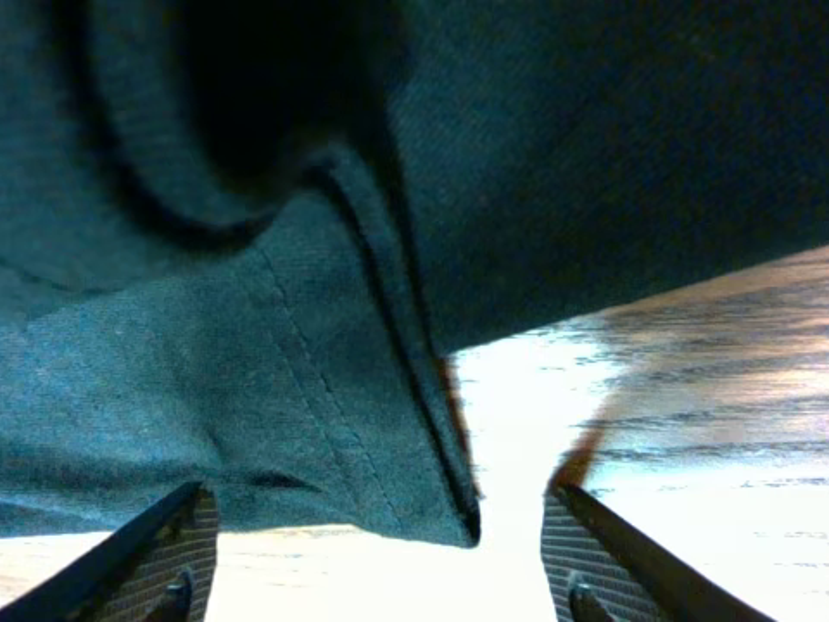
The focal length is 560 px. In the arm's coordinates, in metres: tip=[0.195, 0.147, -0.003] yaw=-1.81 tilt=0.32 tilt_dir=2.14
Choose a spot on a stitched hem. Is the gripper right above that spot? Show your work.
Stitched hem: pixel (332, 380)
Going straight down, the gripper lands at: (386, 478)
Offset right in the picture ≈ -0.009 m
Offset up in the picture ≈ 0.021 m
Picture right, in the arm's axes = (cos(yaw), sin(yaw)) = (cos(-1.81), sin(-1.81)) = (-0.237, -0.972)
Picture up, in the arm's axes = (-sin(yaw), cos(yaw)) = (0.972, -0.237)
Move = offset right × picture right + offset up × picture up = -0.009 × (-0.237, -0.972) + 0.021 × (0.972, -0.237) = (0.023, 0.004) m
New position = tip + move = (0.195, 0.147) + (0.023, 0.004) = (0.218, 0.151) m
Distance to move = √(0.023² + 0.004²) = 0.023 m
Lined up (within 0.02 m)? 0.023 ≥ 0.02, so no
